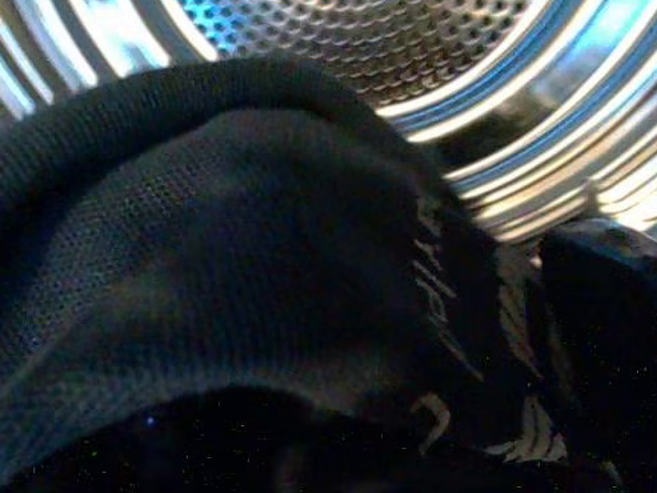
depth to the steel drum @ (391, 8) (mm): 404
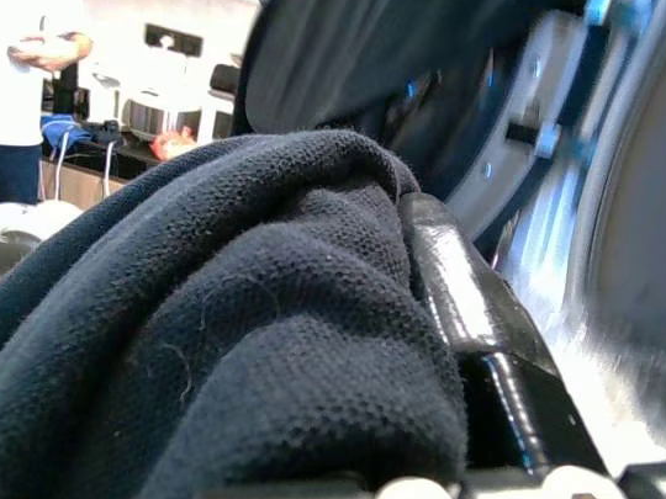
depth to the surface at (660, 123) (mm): 254
